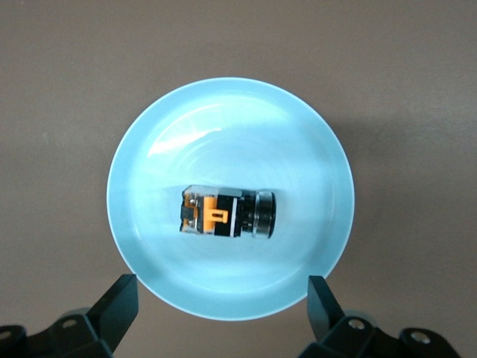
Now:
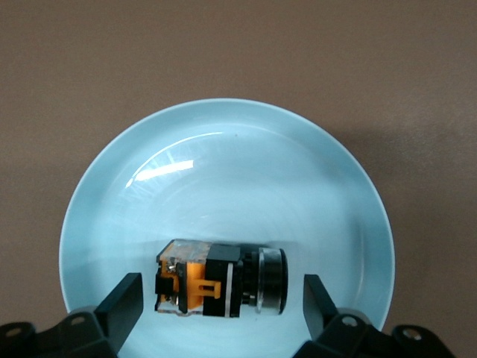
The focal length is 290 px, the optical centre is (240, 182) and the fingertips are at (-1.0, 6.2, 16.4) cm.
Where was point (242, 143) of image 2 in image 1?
[246, 113]
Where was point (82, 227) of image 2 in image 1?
[122, 174]
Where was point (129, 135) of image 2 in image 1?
[160, 103]
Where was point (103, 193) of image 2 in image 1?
[138, 148]
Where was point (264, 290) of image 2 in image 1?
[258, 220]
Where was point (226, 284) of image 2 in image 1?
[231, 212]
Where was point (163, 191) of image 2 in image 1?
[184, 147]
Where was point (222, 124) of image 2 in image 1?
[231, 97]
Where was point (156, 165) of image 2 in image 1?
[179, 127]
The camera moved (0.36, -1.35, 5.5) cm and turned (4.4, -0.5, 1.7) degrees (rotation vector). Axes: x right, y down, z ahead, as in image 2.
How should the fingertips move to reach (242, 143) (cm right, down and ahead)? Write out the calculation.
Same point in image 1: (246, 113)
Lens distortion: small
Corrected for the turn = (246, 113) rotated by (-4.4, 0.5, -1.7) degrees = (247, 136)
Disparity in y = 136 - 143 = -7 px, too small to triangulate
Estimated depth ≈ 16.4 cm
Right of the camera = (x - centre x) * depth / focal length = (242 - 240) * 16.4 / 290 = 0.1 cm
Down from the camera = (y - centre y) * depth / focal length = (143 - 182) * 16.4 / 290 = -2.2 cm
Offset = (right, down, depth) - fingertips = (0.1, -2.2, 16.4) - (-1.0, 6.2, 16.4) = (1.1, -8.4, 0.0) cm
Is that point where the fingertips would close? no
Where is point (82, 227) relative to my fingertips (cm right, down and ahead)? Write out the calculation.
Same point in image 1: (122, 174)
Lens distortion: small
Corrected for the turn = (122, 174) rotated by (-4.4, 0.5, -1.7) degrees = (125, 200)
Disparity in x = 125 - 82 = 43 px
Pixels from centre = 125 - 240 = -115 px
Depth = (focal length * move right - pixels from centre * move ahead) / disparity = (290 * 0.36 - (-115) * 5.5) / 43 = (104.4 - (-632.5)) / 43 = 736.9 / 43 = 17.1 cm
Right of the camera = (x - centre x) * depth / focal length = (82 - 240) * 17.1 / 290 = -9.3 cm
Down from the camera = (y - centre y) * depth / focal length = (227 - 182) * 17.1 / 290 = 2.7 cm
Offset = (right, down, depth) - fingertips = (-9.3, 2.7, 17.1) - (-1.0, 6.2, 16.4) = (-8.3, -3.5, 0.7) cm
Is that point where the fingertips would close? no
